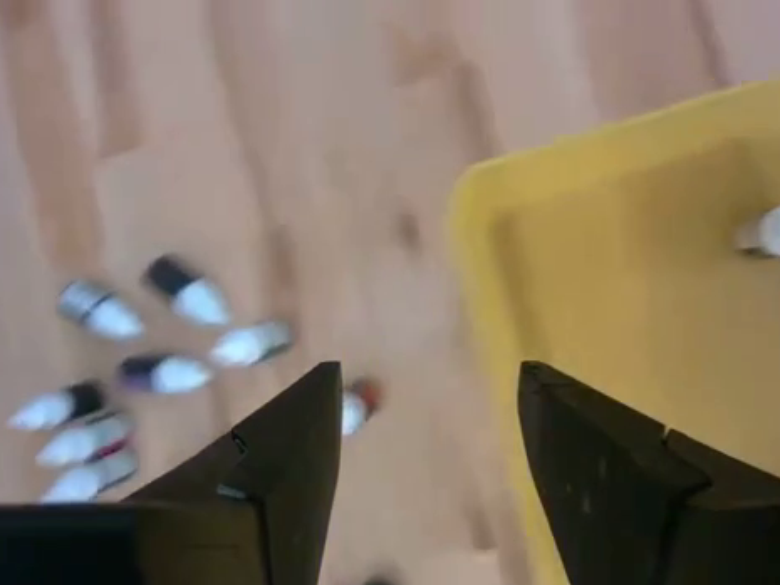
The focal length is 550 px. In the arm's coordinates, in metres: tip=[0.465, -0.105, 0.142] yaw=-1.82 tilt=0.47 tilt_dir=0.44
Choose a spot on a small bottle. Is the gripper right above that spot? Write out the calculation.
Small bottle: at (88, 302)
Spot straight below the gripper: (509, 339)
Error right in the picture: about -0.218 m
Error up in the picture: about 0.016 m
Picture right, in the arm's axes = (cos(yaw), sin(yaw)) = (cos(-1.82), sin(-1.82)) = (-0.247, -0.969)
Picture up, in the arm's axes = (-sin(yaw), cos(yaw)) = (0.969, -0.247)
Move = error right * picture right + error up * picture up = -0.218 * (-0.247, -0.969) + 0.016 * (0.969, -0.247) = (0.069, 0.207) m
Target = tip + move = (0.465, -0.105) + (0.069, 0.207) = (0.534, 0.102) m
Length of the move = sqrt(0.069^2 + 0.207^2) = 0.218 m
Lined up (within 0.02 m)? 0.218 >= 0.02, so no
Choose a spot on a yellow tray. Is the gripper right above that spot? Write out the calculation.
Yellow tray: at (759, 351)
Spot straight below the gripper: (509, 339)
Error right in the picture: about 0.101 m
Error up in the picture: about -0.002 m
Picture right, in the arm's axes = (cos(yaw), sin(yaw)) = (cos(-1.82), sin(-1.82)) = (-0.247, -0.969)
Picture up, in the arm's axes = (-sin(yaw), cos(yaw)) = (0.969, -0.247)
Move = error right * picture right + error up * picture up = 0.101 * (-0.247, -0.969) + (-0.002) * (0.969, -0.247) = (-0.027, -0.097) m
Target = tip + move = (0.465, -0.105) + (-0.027, -0.097) = (0.438, -0.202) m
Length of the move = sqrt((-0.027)^2 + (-0.097)^2) = 0.101 m
Lined up (within 0.02 m)? 0.101 >= 0.02, so no
